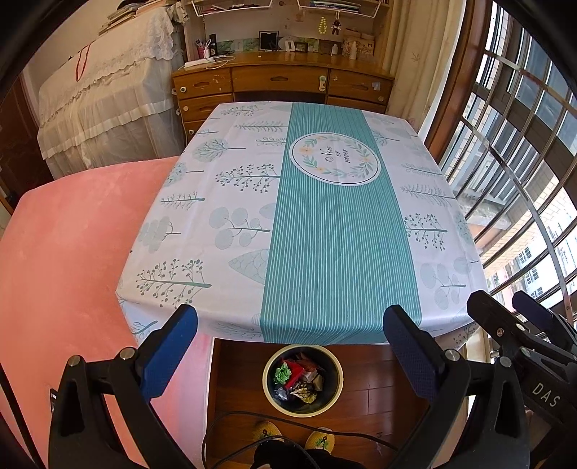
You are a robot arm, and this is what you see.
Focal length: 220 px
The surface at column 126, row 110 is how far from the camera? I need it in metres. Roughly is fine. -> 0.85m
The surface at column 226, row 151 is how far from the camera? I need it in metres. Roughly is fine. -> 0.46m
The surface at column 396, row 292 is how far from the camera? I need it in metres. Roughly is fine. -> 0.29m
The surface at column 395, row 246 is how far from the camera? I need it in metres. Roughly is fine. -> 0.33m
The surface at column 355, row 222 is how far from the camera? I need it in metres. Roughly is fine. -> 0.36m
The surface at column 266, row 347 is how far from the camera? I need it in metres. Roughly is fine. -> 0.84m
